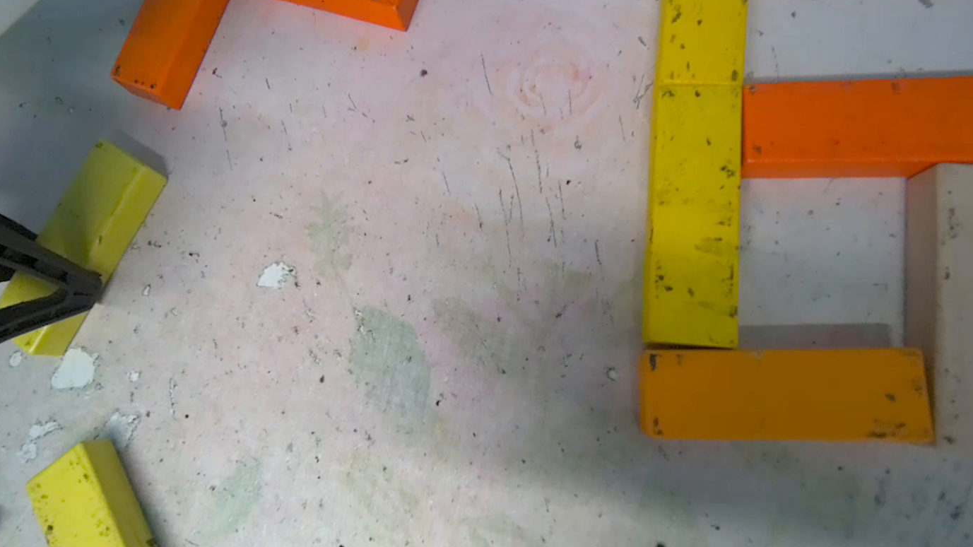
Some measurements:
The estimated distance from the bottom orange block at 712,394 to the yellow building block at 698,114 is 95 mm.
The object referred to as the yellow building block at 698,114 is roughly 90 mm long.
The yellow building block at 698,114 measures 30 mm across.
